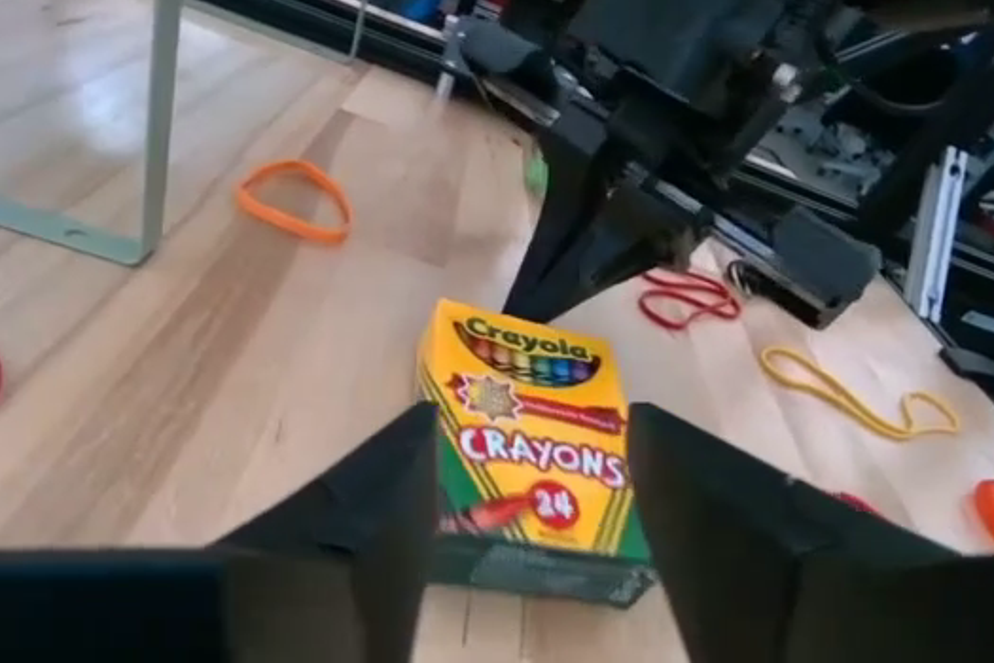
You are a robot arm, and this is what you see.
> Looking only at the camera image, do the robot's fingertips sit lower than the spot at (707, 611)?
no
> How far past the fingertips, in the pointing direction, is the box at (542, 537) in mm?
37 mm
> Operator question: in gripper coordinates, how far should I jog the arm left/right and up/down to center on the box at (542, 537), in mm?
right by 6 mm, down by 52 mm
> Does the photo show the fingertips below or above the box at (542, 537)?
above
